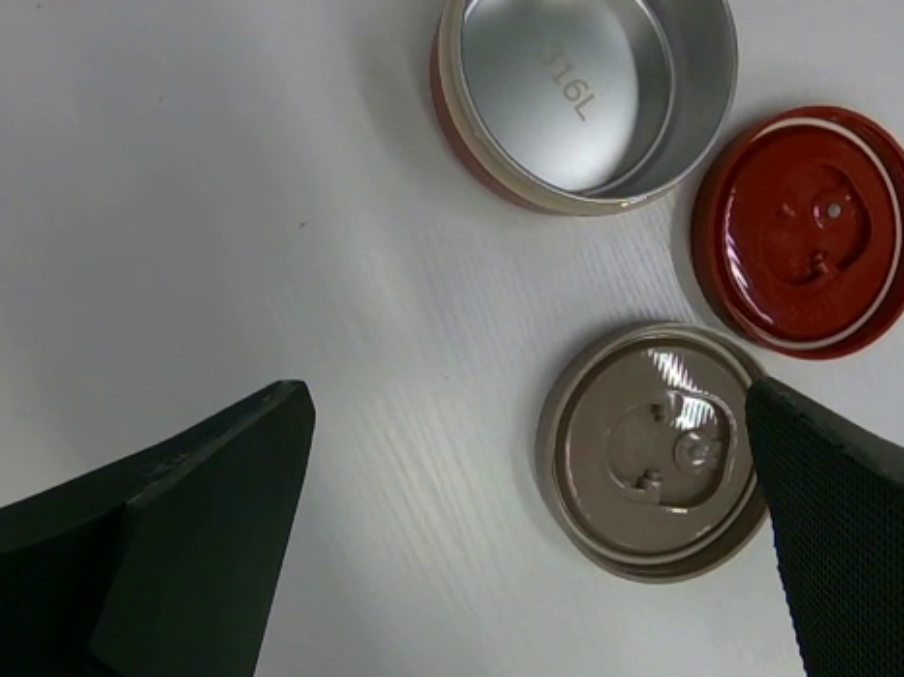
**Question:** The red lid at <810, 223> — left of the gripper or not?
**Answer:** no

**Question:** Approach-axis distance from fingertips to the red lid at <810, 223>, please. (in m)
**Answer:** 0.178 meters

